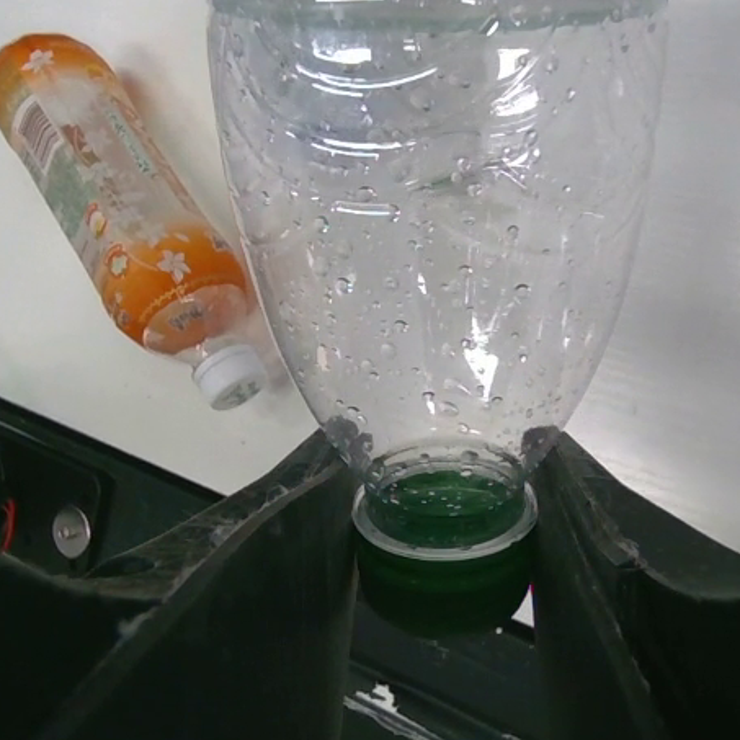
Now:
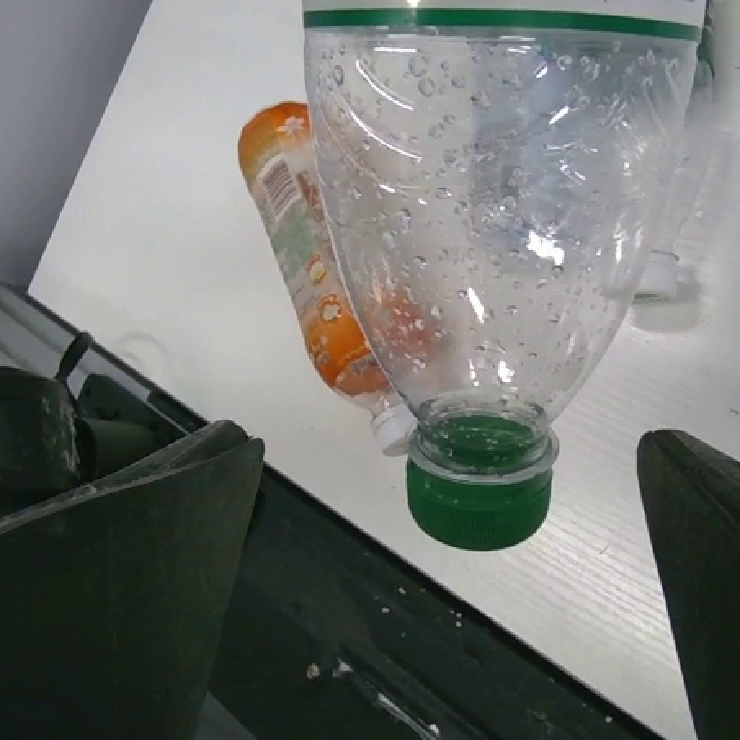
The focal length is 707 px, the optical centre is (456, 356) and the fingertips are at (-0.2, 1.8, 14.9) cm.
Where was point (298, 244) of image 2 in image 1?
[71, 196]
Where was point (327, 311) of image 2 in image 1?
[115, 264]
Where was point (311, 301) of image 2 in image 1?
[97, 257]
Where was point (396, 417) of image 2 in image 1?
[217, 365]
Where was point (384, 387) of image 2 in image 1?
[202, 337]
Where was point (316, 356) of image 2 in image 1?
[116, 317]
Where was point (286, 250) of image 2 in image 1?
[62, 206]
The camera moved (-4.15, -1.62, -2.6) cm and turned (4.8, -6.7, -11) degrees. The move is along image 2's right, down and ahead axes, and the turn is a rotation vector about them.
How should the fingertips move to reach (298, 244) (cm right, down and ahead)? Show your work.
Match in image 1: (71, 196)
Lens distortion: small
With the camera's turn undone = (71, 196) rotated by (-4.8, 6.7, 11) degrees = (206, 206)
Disparity in x = 206 - 298 = -92 px
Pixels from centre = 206 - 456 = -250 px
Depth = (focal length × move right - pixels from centre × move ahead) / disparity = (707 × (-4.15) - (-250) × (-2.6)) / (-92) = (-2934.05 - 650) / (-92) = -3584.05 / (-92) = 39.0 cm
Right of the camera = (x - centre x) × depth / focal length = (298 - 456) × 39.0 / 707 = -8.7 cm
Down from the camera = (y - centre y) × depth / focal length = (244 - 356) × 39.0 / 707 = -6.2 cm
From the fingertips = (right, down, depth) - fingertips = (-8.7, -6.2, 39.0) - (-0.2, 1.8, 14.9) = (-8.5, -8.0, 24.1) cm
Between the fingers? no
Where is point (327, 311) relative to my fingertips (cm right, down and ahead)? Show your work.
Match in image 1: (115, 264)
Lens distortion: small
With the camera's turn undone = (115, 264) rotated by (-4.8, 6.7, 11) degrees = (231, 274)
Disparity in x = 231 - 327 = -96 px
Pixels from centre = 231 - 456 = -225 px
Depth = (focal length × move right - pixels from centre × move ahead) / disparity = (707 × (-4.15) - (-225) × (-2.6)) / (-96) = (-2934.05 - 585) / (-96) = -3519.05 / (-96) = 36.7 cm
Right of the camera = (x - centre x) × depth / focal length = (327 - 456) × 36.7 / 707 = -6.7 cm
Down from the camera = (y - centre y) × depth / focal length = (311 - 356) × 36.7 / 707 = -2.3 cm
From the fingertips = (right, down, depth) - fingertips = (-6.7, -2.3, 36.7) - (-0.2, 1.8, 14.9) = (-6.5, -4.1, 21.8) cm
Between the fingers? no
